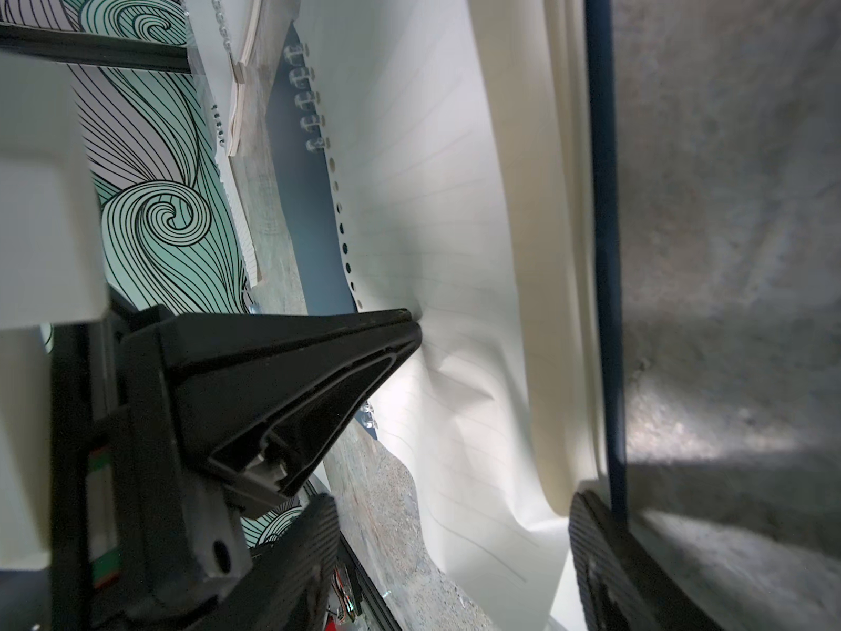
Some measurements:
Query: Is 6.9 cm more than the distance from the fingertips to the cream spiral notebook at 450,106?
Result: nope
